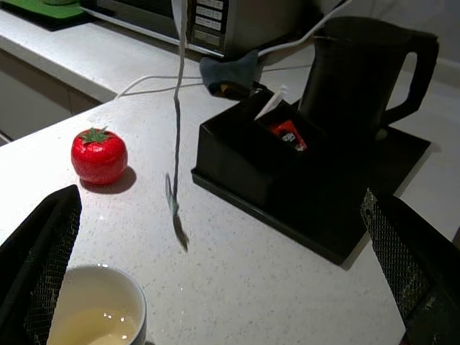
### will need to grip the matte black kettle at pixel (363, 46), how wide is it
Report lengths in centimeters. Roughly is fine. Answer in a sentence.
The true width of the matte black kettle at pixel (363, 46) is 18 centimeters.

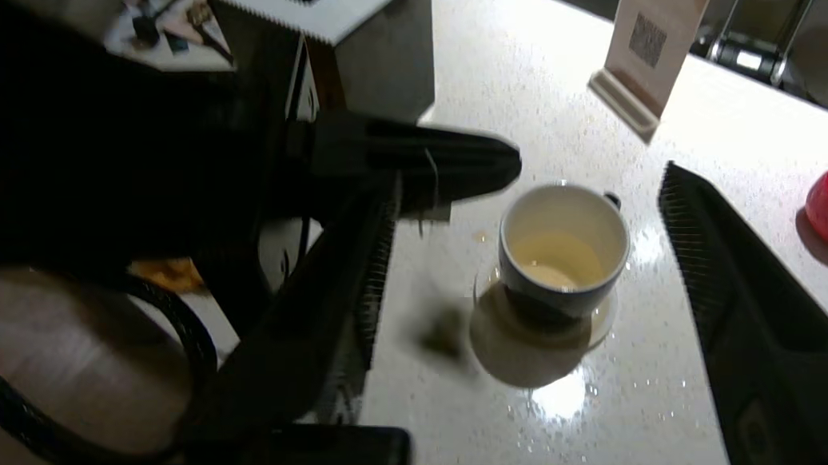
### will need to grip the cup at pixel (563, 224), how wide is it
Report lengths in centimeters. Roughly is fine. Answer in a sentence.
The true width of the cup at pixel (563, 224) is 9 centimeters.

